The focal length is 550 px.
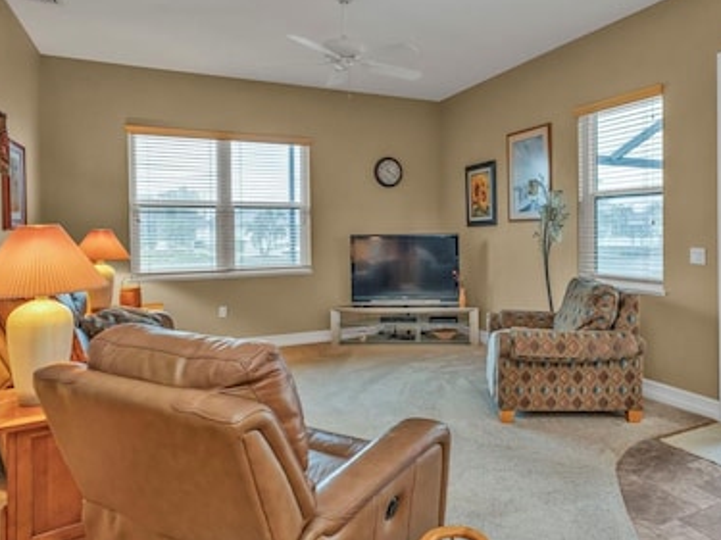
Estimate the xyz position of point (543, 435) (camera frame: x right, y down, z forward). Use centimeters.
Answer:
(112, 100, 326)

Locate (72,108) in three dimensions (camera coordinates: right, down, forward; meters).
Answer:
(-2.58, -1.49, 5.40)

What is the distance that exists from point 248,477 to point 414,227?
18.5ft

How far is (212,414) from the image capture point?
1.20 m

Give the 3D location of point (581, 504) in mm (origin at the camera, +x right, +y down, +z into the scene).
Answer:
(1013, 1064, 2426)

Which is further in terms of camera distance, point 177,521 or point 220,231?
point 220,231

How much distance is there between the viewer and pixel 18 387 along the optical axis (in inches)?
95.7

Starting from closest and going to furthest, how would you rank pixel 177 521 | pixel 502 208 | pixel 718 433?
pixel 177 521, pixel 718 433, pixel 502 208

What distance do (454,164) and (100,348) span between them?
539cm

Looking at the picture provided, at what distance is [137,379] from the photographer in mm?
1418

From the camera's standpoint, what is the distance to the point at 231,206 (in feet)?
19.6

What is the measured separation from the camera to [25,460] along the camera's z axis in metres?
2.19

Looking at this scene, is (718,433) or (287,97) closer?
(718,433)

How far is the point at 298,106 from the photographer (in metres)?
6.11

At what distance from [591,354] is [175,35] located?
4.02 m

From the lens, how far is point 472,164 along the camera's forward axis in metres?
6.05

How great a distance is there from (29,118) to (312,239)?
272 centimetres

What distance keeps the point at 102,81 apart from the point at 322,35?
2.31 meters

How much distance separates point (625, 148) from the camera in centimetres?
401

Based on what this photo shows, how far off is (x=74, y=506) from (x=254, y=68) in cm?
427

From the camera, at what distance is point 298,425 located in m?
1.35

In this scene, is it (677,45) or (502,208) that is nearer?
(677,45)

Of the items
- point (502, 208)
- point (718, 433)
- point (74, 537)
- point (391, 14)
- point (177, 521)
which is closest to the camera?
point (177, 521)
